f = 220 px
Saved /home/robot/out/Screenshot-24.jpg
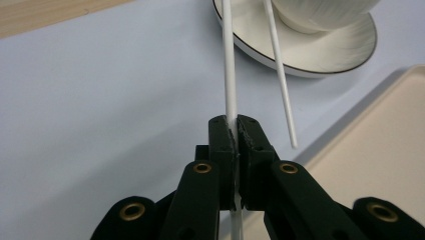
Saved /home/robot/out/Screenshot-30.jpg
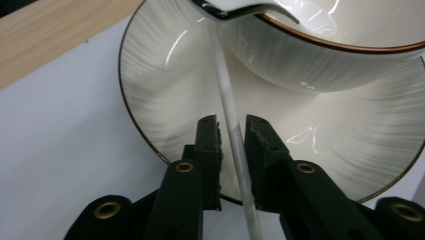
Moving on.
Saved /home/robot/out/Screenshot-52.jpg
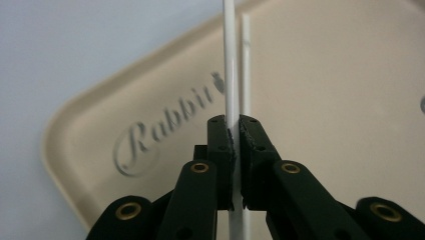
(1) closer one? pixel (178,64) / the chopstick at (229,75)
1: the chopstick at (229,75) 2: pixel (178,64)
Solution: 1
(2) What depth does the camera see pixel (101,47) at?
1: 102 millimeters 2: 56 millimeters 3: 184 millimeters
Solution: 3
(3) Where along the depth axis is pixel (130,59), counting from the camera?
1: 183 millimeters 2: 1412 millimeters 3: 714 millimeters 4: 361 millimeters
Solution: 1
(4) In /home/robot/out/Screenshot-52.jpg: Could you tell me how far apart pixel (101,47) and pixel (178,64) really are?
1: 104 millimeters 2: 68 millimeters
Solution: 2
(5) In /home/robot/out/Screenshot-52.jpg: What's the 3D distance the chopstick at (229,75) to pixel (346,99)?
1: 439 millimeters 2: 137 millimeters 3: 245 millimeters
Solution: 2
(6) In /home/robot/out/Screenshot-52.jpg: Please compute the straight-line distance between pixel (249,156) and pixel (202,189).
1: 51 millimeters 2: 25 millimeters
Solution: 2
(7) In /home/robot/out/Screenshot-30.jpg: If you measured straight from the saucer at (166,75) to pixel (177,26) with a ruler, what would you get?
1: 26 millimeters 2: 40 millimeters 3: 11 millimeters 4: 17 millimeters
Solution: 2
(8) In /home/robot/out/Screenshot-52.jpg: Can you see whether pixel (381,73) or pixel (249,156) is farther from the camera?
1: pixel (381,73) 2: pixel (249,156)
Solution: 1
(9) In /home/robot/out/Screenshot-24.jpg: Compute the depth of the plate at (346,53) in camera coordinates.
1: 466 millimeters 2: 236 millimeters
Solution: 2
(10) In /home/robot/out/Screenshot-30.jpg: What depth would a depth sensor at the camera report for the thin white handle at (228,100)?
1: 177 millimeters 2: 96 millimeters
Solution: 2
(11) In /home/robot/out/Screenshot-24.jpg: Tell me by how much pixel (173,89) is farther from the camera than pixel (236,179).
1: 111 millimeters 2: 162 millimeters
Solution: 1
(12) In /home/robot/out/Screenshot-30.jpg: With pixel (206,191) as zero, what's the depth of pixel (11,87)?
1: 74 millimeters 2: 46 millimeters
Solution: 1
